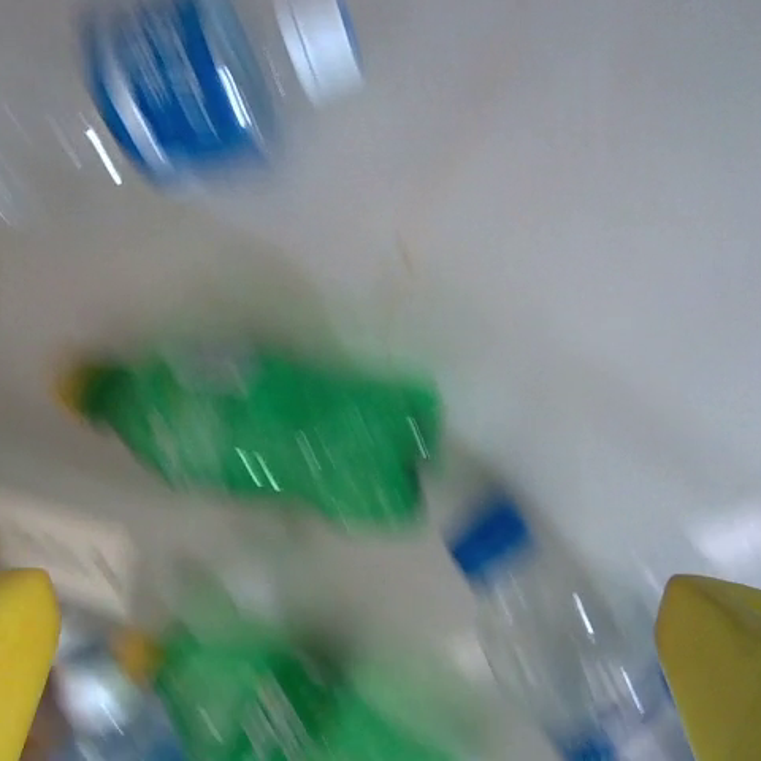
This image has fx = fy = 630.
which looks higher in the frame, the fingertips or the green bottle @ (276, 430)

the green bottle @ (276, 430)

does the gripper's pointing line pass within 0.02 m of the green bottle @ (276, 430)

no

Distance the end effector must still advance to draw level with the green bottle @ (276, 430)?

0.115 m

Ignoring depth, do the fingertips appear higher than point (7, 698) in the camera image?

yes

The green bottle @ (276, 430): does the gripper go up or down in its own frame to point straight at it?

down

